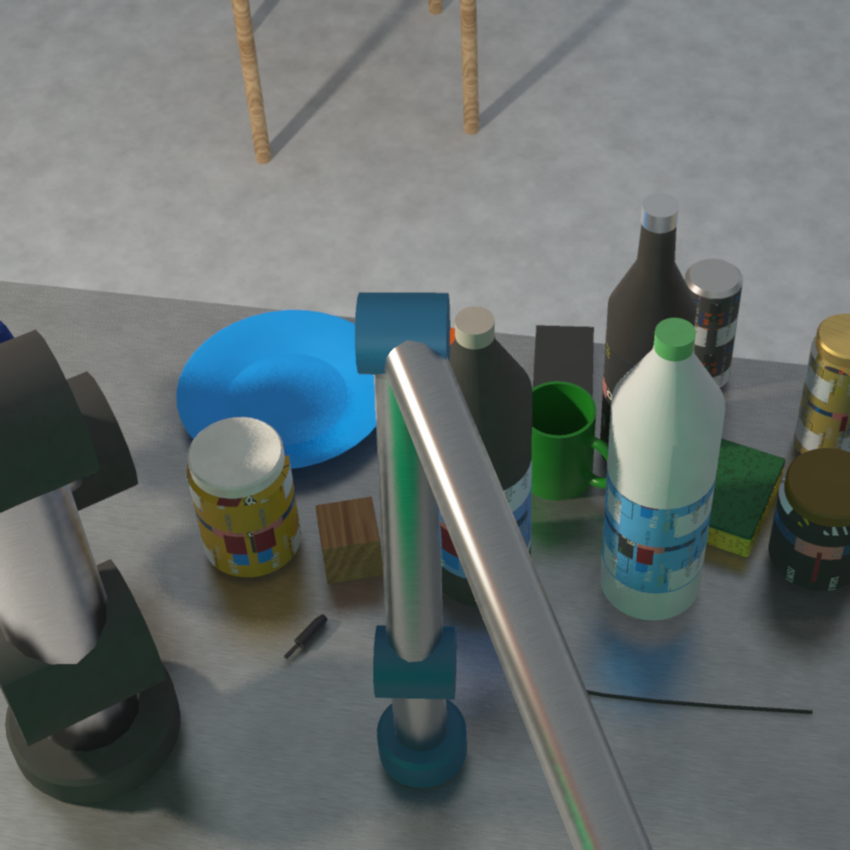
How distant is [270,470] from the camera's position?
1.386 meters

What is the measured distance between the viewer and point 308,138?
2.982m

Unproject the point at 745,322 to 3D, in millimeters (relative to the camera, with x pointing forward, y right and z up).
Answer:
(2627, 512, 164)

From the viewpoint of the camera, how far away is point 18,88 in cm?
311.7

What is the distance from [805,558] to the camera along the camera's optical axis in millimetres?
1402

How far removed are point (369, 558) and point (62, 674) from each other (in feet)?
1.037

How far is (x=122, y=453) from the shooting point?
1.350 metres

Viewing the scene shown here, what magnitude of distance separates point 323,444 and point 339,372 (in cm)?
10.1

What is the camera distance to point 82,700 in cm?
124.7

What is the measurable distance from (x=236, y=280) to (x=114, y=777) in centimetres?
152.8

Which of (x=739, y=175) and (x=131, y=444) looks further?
(x=739, y=175)

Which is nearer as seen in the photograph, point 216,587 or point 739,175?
point 216,587

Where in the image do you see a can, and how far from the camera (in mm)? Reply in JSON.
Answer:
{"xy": [715, 314], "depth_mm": 1510}

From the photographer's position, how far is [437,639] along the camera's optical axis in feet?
4.006

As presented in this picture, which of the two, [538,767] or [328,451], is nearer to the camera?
[538,767]

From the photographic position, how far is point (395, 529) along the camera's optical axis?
3.810ft

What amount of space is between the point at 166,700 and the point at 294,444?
1.033 feet

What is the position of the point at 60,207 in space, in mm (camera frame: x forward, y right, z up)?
(2884, -640, 382)

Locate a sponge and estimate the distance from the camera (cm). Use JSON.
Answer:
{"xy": [742, 495], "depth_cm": 146.8}
